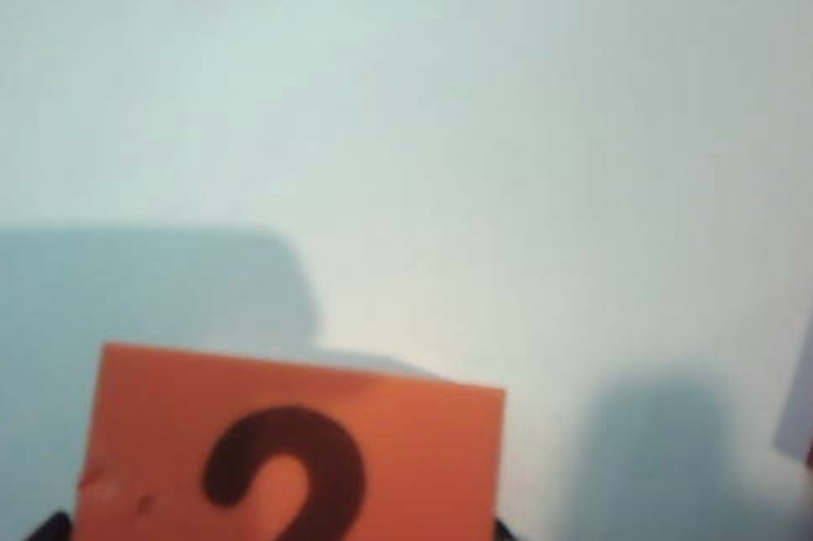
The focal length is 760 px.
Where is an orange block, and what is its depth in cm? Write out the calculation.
Position in the image: (286, 497)
Endpoints: (78, 491), (490, 532)
Size in pixels = √((490 − 78)² + (532 − 491)²) = 414 px
Actual size ≈ 4.9 cm
Depth = focal length × actual size / size in pixels = 760 × 4.9 / 414 = 9.0 cm
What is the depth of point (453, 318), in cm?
14.8
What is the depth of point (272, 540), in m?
0.09
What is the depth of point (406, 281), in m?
0.15
